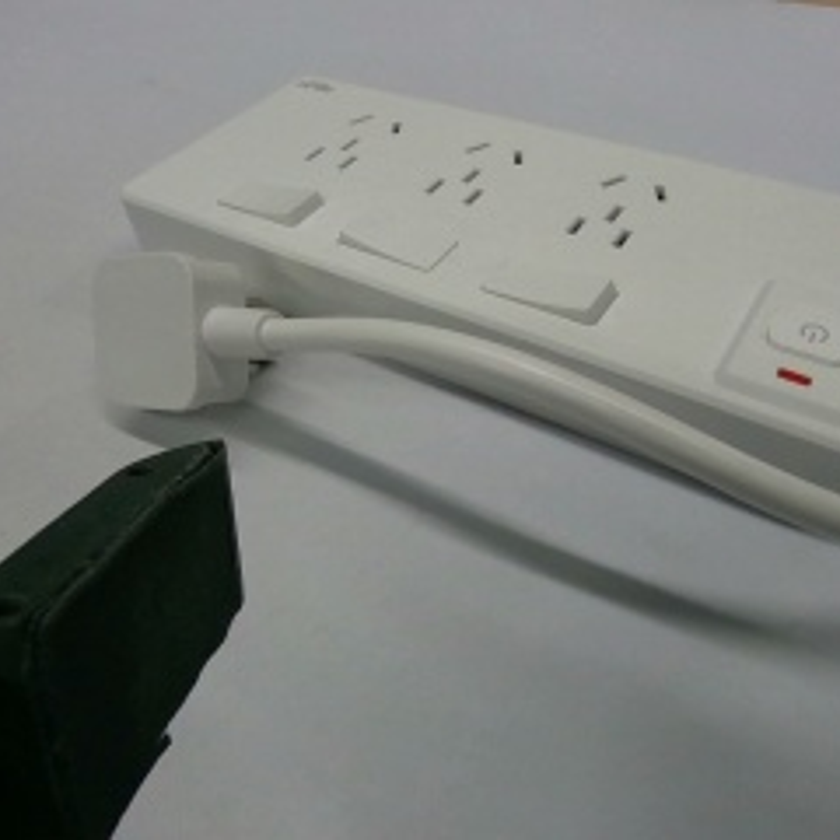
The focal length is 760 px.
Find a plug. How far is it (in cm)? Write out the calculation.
Location: (159, 288)
Edge pixels: (171, 253), (171, 407)
Apparent size = 407 - 253 = 154 px
Physical size ≈ 3.4 cm
Depth = focal length * physical size / apparent size = 760 * 3.4 / 154 = 16.8 cm
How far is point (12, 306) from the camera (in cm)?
22.6
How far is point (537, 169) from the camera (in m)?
0.21
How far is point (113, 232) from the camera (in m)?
0.25
